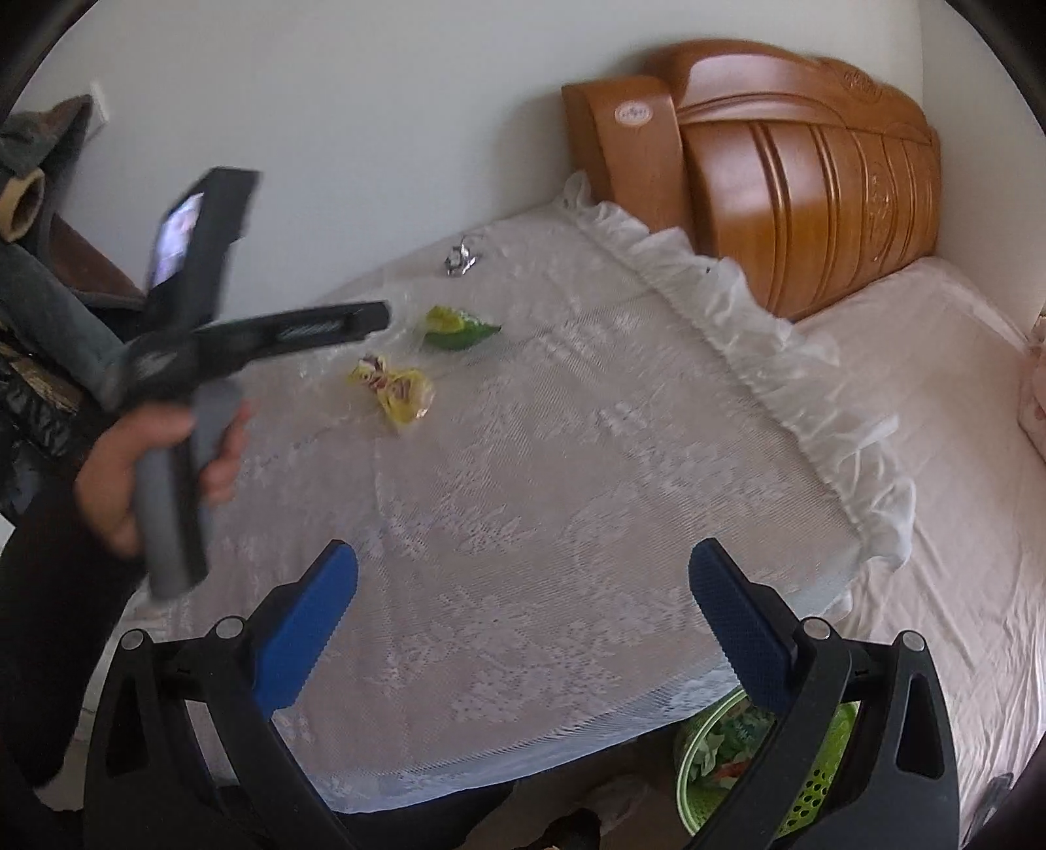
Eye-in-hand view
### which direction in depth does the wooden headboard at [798, 170] travel to get to the yellow wrapper: farther from the camera or closer to it? Return JSON.
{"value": "closer"}

### Tell me if the green-yellow snack bag at [458, 331] is up or down from the wooden headboard at [798, 170] in this photo. Return JSON.
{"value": "down"}

### Is the wooden headboard at [798, 170] to the left or right of the green-yellow snack bag at [458, 331] in the image? Return JSON.
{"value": "right"}

### Consider the wooden headboard at [798, 170]. Is the yellow wrapper to its right or its left in the image? Return JSON.
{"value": "left"}

### Answer up or down. In the frame, which way is the wooden headboard at [798, 170] from the yellow wrapper? Return JSON.
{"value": "up"}

### The green-yellow snack bag at [458, 331] wider than 2 cm? Return JSON.
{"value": true}

